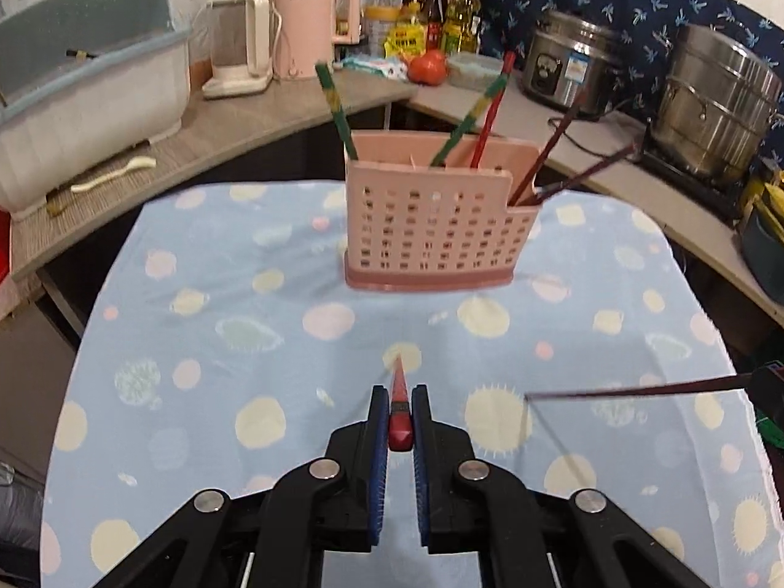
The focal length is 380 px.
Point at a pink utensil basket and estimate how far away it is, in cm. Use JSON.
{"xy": [424, 230], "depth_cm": 33.5}
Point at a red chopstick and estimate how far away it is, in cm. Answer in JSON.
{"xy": [483, 141], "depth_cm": 33.0}
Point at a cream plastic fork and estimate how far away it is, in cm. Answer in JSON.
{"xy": [138, 163], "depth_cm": 42.2}
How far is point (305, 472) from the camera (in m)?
0.074
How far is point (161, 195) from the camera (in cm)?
43.8
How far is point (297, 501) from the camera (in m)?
0.064
